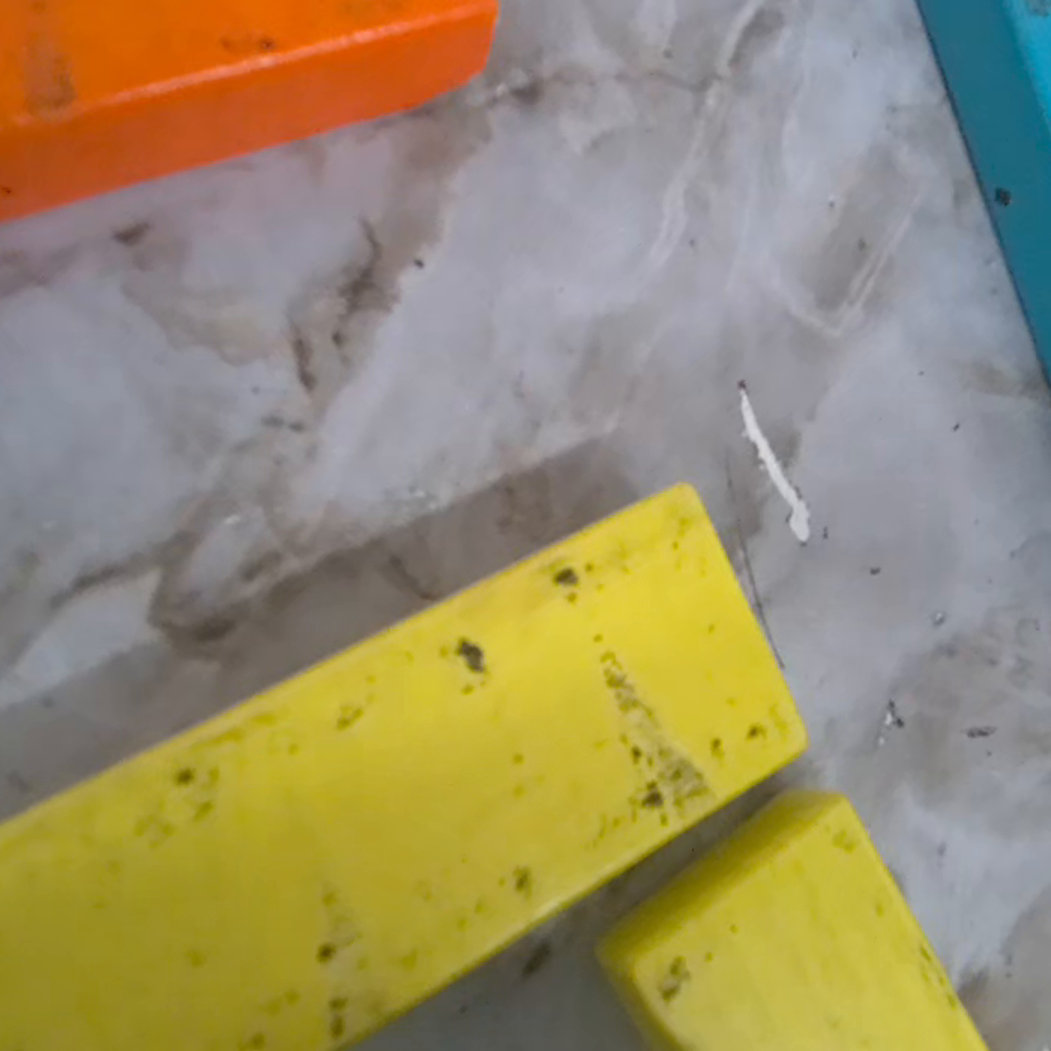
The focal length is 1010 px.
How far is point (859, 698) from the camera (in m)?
0.12
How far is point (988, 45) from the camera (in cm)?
12.9
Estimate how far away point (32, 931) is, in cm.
7.9
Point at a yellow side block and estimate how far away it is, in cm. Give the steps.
Position in the image: (45, 1006)
Opposite edges: (194, 732), (349, 1042)
Size in the image = sqrt((349 - 194)^2 + (1042 - 732)^2) = 347 px
True size: about 2.8 cm
Distance from the camera = focal length * true size / size in the image = 1010 * 2.8 / 347 = 8.1 cm
